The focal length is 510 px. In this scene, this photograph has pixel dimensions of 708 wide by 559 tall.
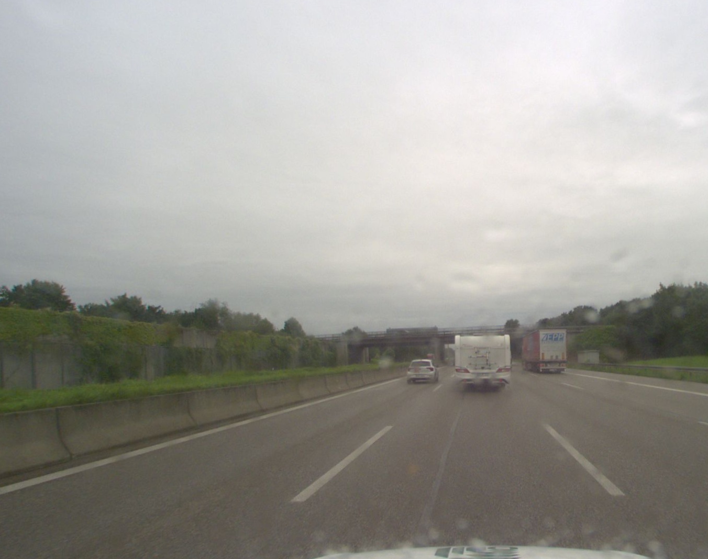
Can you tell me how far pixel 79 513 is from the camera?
217 inches

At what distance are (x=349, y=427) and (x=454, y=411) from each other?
4.02 meters

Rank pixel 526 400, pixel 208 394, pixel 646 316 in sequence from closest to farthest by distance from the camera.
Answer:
pixel 208 394, pixel 526 400, pixel 646 316

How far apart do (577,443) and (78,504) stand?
6.94 meters

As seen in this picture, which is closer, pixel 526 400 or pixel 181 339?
pixel 526 400

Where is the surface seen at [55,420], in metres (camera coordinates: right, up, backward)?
(-4.42, -2.20, -8.82)

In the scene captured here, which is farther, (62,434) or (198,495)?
(62,434)

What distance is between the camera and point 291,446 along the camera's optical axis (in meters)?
9.04

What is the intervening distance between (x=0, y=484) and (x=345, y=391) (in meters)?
17.6

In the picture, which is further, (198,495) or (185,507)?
(198,495)

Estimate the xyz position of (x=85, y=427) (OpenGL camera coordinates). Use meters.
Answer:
(-4.27, -2.48, -9.35)

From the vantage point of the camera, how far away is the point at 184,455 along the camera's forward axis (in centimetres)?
869

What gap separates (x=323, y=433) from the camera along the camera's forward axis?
414 inches

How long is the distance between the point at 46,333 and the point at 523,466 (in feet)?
150

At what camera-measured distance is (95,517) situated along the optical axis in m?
5.38

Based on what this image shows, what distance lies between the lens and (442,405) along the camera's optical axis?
15.5 m

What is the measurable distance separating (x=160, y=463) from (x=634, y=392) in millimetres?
17701

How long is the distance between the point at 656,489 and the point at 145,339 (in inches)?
2217

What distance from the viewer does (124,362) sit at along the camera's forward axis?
50.3m

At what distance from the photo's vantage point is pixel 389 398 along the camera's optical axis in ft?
64.5

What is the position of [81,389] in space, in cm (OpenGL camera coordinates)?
(-538, -233, -1178)

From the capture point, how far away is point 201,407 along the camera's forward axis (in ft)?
41.9

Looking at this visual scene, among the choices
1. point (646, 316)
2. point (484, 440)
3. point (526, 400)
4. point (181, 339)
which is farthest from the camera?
point (646, 316)
